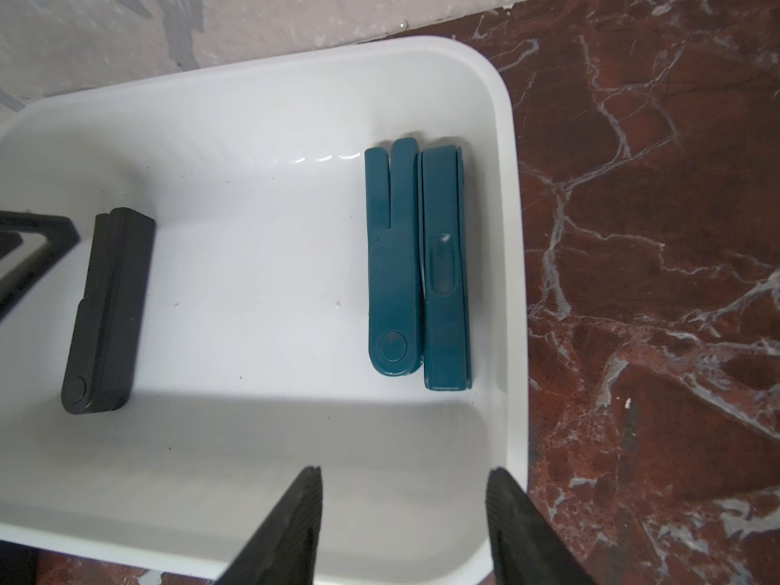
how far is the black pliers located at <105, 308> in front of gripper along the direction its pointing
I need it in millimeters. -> 144 millimeters
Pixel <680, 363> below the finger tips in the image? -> no
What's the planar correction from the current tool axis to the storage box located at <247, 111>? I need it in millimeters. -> 105 millimeters left; 92 millimeters up
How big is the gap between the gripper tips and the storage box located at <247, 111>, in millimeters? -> 231 millimeters
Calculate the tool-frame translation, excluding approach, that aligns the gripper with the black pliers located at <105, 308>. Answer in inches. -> 8.5 inches left; 1.0 inches down
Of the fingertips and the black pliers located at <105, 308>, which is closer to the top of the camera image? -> the black pliers located at <105, 308>
